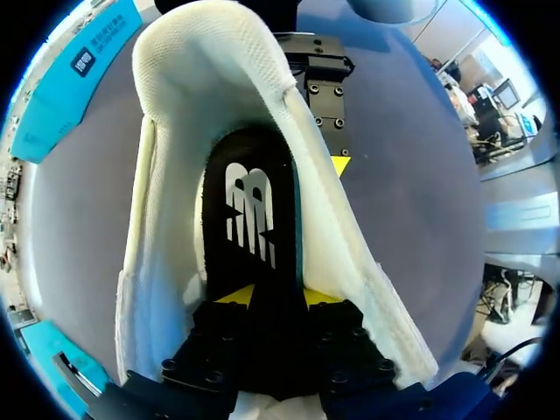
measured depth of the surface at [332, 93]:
3.3 inches
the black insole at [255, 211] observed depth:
4.0 inches
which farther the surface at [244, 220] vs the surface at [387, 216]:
The surface at [387, 216]
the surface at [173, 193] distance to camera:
2.8 inches
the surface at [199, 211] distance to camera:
3.9 inches
